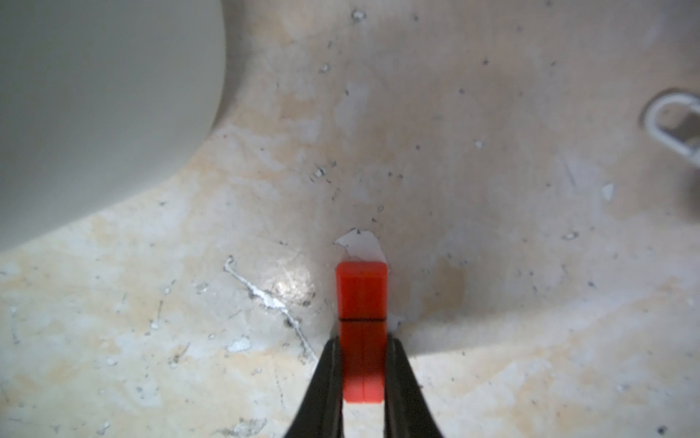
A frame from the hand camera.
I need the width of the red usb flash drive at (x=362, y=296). 1.6 cm.
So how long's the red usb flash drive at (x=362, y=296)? 4.8 cm.
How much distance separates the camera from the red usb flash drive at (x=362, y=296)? 7.9 cm.
